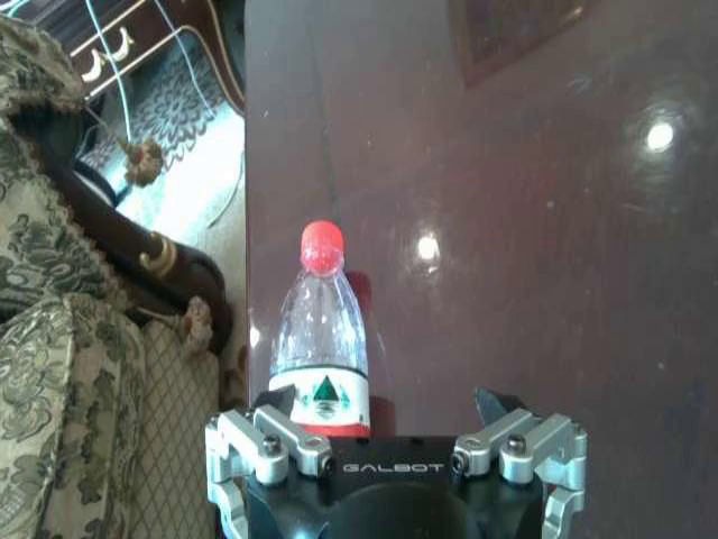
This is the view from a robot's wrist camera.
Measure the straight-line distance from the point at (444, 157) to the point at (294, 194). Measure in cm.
14.5
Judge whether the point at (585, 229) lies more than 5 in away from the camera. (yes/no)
yes
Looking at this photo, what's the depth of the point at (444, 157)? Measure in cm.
29.8
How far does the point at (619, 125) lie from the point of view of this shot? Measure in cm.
24.9
